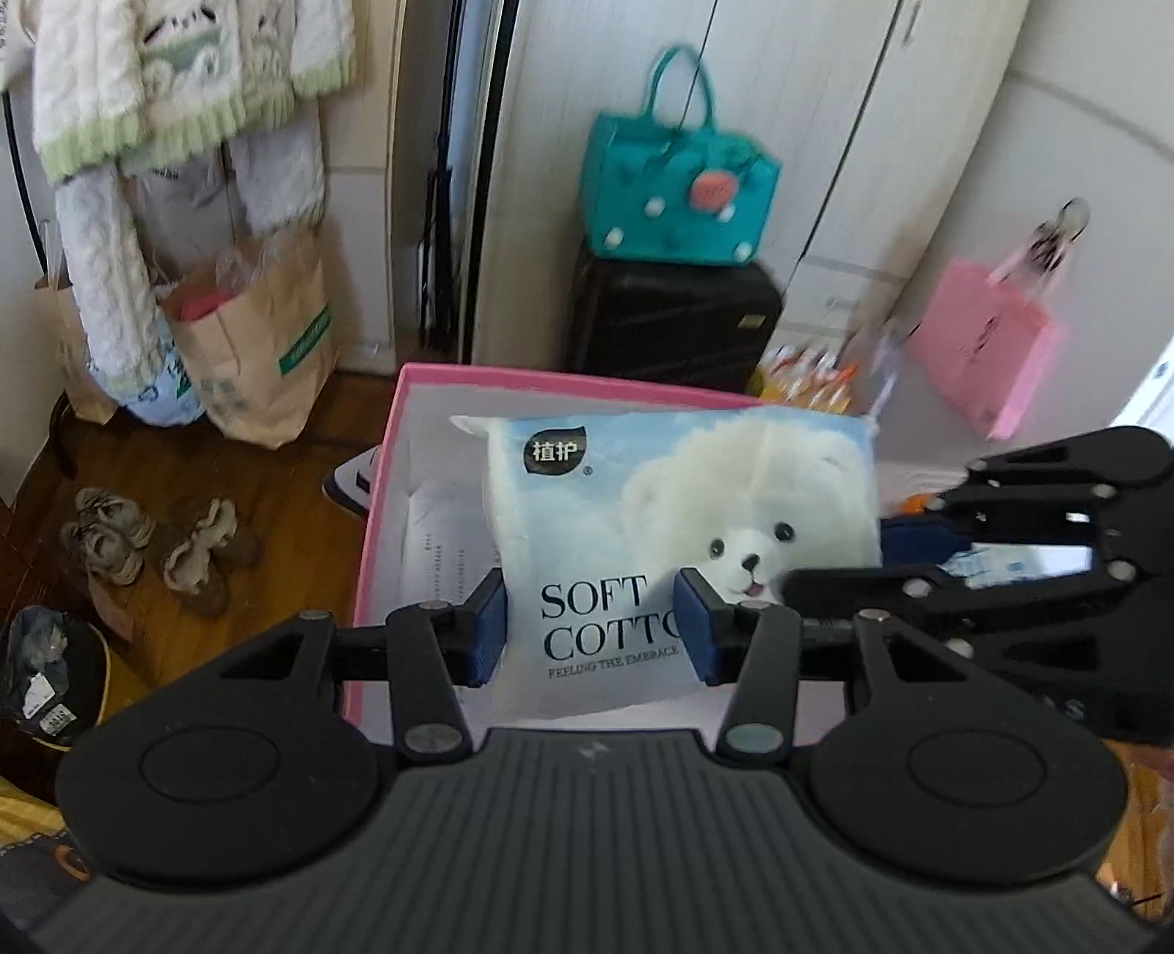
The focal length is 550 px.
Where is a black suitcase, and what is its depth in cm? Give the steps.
Location: (698, 326)
Edge pixels: (572, 307), (772, 331)
Size in the image = sqrt((772 - 572)^2 + (331 - 307)^2) = 201 px
Actual size ≈ 35.8 cm
Distance = focal length * actual size / size in the image = 550 * 35.8 / 201 = 98.0 cm
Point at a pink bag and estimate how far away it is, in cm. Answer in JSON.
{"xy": [988, 336], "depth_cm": 84.1}
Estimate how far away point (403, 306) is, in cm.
121.4
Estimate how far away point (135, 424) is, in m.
1.01
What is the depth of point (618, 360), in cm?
92.3
